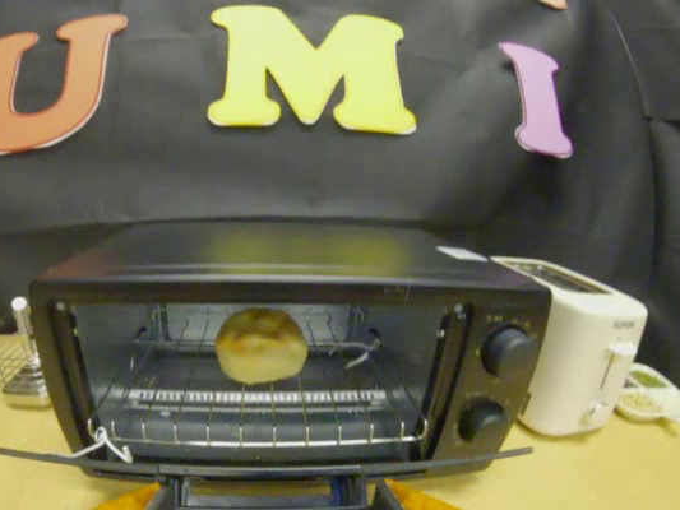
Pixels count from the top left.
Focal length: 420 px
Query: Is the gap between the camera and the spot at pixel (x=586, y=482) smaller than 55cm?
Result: Yes.
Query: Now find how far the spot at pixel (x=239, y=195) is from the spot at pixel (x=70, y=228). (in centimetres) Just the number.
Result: 26.5
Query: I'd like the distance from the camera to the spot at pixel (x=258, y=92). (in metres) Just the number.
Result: 0.626
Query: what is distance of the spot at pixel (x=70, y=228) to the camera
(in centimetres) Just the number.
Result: 54.2
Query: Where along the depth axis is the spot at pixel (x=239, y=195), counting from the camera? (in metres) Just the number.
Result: 0.613
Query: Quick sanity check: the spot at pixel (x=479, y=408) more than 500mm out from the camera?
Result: No.
